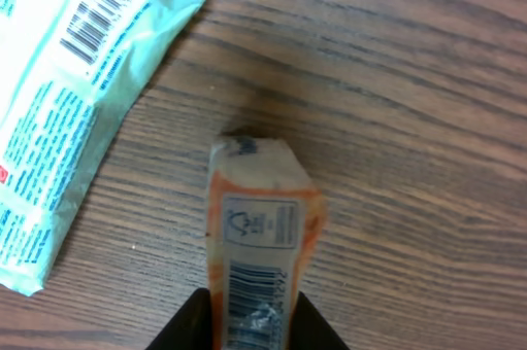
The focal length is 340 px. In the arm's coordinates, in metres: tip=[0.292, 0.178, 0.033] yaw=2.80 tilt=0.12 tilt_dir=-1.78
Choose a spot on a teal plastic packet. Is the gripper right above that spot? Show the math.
Teal plastic packet: at (41, 65)
Going straight down, the gripper lands at: (252, 306)
Gap right in the picture ≈ -0.063 m
Gap up in the picture ≈ 0.065 m
Picture right, in the arm's axes = (cos(yaw), sin(yaw)) = (cos(2.80), sin(2.80)) = (-0.942, 0.335)
Picture up, in the arm's axes = (-sin(yaw), cos(yaw)) = (-0.335, -0.942)
Move = gap right · picture right + gap up · picture up = -0.063 · (-0.942, 0.335) + 0.065 · (-0.335, -0.942) = (0.038, -0.082) m
Goal = tip + move = (0.292, 0.178) + (0.038, -0.082) = (0.330, 0.096) m
Distance to move = √(0.038² + (-0.082)²) = 0.090 m
Lined up (within 0.02 m)? 0.090 ≥ 0.02, so no
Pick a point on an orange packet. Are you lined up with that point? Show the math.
Orange packet: at (266, 201)
Going straight down, the gripper lands at: (252, 306)
Gap right in the picture ≈ 0.003 m
Gap up in the picture ≈ 0.036 m
Picture right, in the arm's axes = (cos(yaw), sin(yaw)) = (cos(2.80), sin(2.80)) = (-0.942, 0.335)
Picture up, in the arm's axes = (-sin(yaw), cos(yaw)) = (-0.335, -0.942)
Move = gap right · picture right + gap up · picture up = 0.003 · (-0.942, 0.335) + 0.036 · (-0.335, -0.942) = (-0.015, -0.033) m
Goal = tip + move = (0.292, 0.178) + (-0.015, -0.033) = (0.277, 0.145) m
Distance to move = √((-0.015)² + (-0.033)²) = 0.036 m
Lined up (within 0.02 m)? 0.036 ≥ 0.02, so no
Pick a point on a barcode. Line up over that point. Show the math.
Barcode: at (257, 283)
Going straight down, the gripper lands at: (252, 306)
Gap right in the picture ≈ 0.002 m
Gap up in the picture ≈ 0.016 m
Picture right, in the arm's axes = (cos(yaw), sin(yaw)) = (cos(2.80), sin(2.80)) = (-0.942, 0.335)
Picture up, in the arm's axes = (-sin(yaw), cos(yaw)) = (-0.335, -0.942)
Move = gap right · picture right + gap up · picture up = 0.002 · (-0.942, 0.335) + 0.016 · (-0.335, -0.942) = (-0.007, -0.014) m
Goal = tip + move = (0.292, 0.178) + (-0.007, -0.014) = (0.285, 0.164) m
Distance to move = √((-0.007)² + (-0.014)²) = 0.016 m
Lined up before moving (within 0.02 m)? 0.016 < 0.02, so yes
